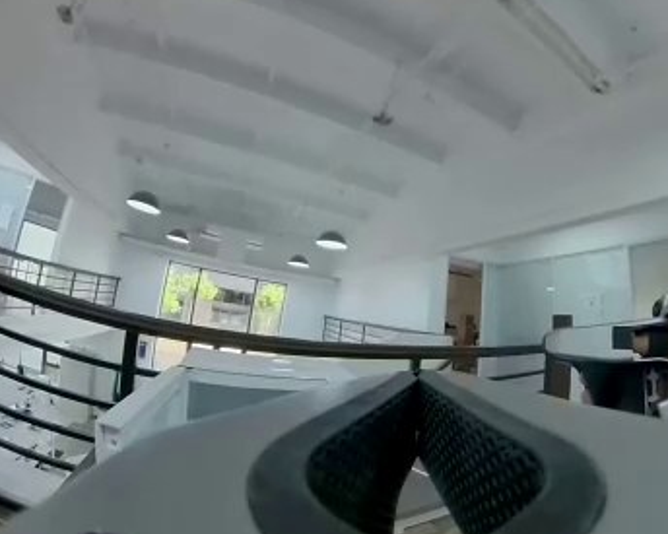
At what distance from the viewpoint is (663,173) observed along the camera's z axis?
131.1cm

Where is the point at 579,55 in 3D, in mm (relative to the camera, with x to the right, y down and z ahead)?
(2010, -1817, 1522)

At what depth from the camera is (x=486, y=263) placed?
5.142 meters

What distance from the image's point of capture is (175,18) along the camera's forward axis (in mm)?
2591

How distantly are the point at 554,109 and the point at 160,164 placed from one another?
6609 mm

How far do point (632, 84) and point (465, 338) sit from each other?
3596 millimetres

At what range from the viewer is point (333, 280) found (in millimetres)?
7331

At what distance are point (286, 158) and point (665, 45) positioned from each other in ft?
17.493

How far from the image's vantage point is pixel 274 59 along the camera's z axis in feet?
10.061

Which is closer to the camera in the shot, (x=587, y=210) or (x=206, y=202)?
(x=587, y=210)

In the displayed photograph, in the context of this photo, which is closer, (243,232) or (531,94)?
(531,94)

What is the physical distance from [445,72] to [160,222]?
6664 millimetres

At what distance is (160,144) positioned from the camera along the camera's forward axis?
515.8cm

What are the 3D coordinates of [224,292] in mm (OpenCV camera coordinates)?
(-2475, 588, 6836)

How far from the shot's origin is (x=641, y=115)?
4.701ft

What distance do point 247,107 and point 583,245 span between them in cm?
552.4

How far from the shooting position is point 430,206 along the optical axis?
14.355ft

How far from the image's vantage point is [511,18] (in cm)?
147.5

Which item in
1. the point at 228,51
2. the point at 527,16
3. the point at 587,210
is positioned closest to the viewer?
the point at 527,16

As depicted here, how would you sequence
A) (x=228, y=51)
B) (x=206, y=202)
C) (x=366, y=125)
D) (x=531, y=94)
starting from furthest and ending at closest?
(x=206, y=202) > (x=366, y=125) > (x=228, y=51) > (x=531, y=94)

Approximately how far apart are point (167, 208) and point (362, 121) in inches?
203.92

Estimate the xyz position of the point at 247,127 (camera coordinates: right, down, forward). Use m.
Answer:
(-1.491, -2.204, 4.555)

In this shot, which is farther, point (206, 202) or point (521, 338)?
point (206, 202)
